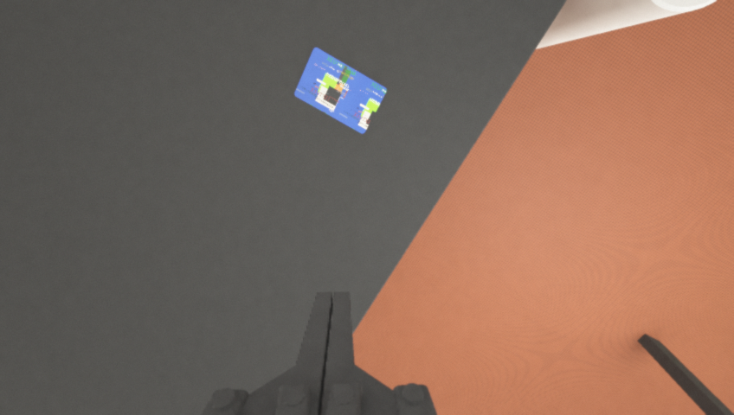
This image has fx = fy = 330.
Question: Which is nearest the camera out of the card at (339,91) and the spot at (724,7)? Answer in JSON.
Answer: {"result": "card at (339,91)"}

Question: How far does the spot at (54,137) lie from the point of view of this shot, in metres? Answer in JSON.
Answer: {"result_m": 0.396}

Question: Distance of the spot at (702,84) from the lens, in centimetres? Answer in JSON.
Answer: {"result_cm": 92.2}

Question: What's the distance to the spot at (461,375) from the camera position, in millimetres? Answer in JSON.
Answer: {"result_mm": 1372}

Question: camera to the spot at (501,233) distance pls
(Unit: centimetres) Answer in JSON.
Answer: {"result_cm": 113.2}

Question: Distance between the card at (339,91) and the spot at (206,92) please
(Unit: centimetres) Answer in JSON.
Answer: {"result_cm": 14.9}

